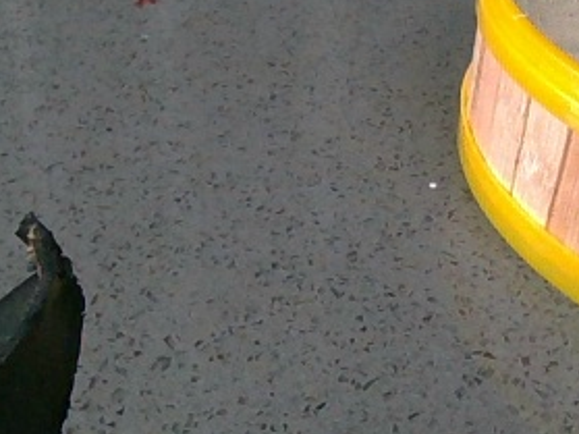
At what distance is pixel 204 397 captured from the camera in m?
0.220

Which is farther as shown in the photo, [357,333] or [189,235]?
[189,235]

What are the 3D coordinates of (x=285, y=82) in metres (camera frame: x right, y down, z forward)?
(-0.002, -0.057, 0.345)

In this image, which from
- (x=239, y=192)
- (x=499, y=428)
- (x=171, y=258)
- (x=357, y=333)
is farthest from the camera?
(x=239, y=192)

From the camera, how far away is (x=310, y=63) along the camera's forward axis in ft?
1.174

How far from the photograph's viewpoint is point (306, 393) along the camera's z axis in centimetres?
22.1

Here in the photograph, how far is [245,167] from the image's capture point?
11.71 inches

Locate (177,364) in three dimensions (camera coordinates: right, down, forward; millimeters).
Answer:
(-29, 39, 229)

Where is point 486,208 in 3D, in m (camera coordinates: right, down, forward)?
(0.066, -0.003, 0.273)

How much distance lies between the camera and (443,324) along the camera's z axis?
24.0cm

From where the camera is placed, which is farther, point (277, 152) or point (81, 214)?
point (277, 152)

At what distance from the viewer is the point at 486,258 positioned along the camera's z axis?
0.858 ft

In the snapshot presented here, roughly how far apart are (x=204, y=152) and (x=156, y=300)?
0.244 ft

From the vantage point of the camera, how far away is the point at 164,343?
0.234 m

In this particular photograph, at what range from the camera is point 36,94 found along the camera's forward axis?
1.099 feet

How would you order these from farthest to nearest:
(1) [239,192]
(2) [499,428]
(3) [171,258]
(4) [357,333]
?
1. (1) [239,192]
2. (3) [171,258]
3. (4) [357,333]
4. (2) [499,428]

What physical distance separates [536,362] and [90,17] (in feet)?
0.865

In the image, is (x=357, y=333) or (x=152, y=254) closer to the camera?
(x=357, y=333)

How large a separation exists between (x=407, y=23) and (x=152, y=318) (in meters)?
0.212

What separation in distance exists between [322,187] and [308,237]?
27 millimetres

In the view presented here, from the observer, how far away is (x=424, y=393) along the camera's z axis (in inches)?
8.73

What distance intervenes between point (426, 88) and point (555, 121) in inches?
4.73

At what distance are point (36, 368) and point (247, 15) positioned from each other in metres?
0.324
